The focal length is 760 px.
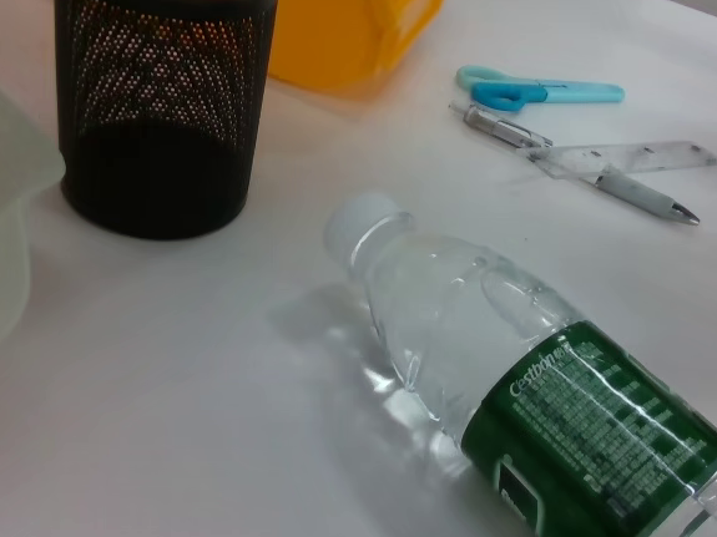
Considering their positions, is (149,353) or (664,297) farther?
(664,297)

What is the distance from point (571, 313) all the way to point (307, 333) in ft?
0.325

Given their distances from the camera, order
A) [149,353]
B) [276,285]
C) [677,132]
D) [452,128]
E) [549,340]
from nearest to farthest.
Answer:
[549,340], [149,353], [276,285], [452,128], [677,132]

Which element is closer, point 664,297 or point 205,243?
point 205,243

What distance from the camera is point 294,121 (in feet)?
1.321

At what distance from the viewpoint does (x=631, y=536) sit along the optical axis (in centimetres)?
20.1

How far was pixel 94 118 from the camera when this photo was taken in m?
0.276

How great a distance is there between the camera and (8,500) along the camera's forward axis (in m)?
0.214

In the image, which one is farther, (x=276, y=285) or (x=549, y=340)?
(x=276, y=285)

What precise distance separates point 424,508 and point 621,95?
364 mm

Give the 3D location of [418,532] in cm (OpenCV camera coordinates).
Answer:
(1.8, 8.2, 23.6)

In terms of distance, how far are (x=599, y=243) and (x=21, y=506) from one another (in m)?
0.281

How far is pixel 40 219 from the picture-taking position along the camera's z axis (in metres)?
0.301

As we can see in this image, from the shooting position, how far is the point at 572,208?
15.71 inches

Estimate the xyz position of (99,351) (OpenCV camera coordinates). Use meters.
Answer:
(-0.088, 0.028, 0.259)

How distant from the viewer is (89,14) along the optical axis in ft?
0.815

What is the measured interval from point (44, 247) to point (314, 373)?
0.377 ft

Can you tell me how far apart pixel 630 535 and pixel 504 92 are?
323 millimetres

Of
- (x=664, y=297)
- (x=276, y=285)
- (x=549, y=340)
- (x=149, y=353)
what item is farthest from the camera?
(x=664, y=297)

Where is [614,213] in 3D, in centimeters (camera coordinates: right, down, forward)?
(13.5, -2.9, 40.4)

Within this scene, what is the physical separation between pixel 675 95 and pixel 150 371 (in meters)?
0.441

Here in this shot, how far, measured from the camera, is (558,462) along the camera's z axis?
0.701ft

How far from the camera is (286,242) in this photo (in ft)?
1.069
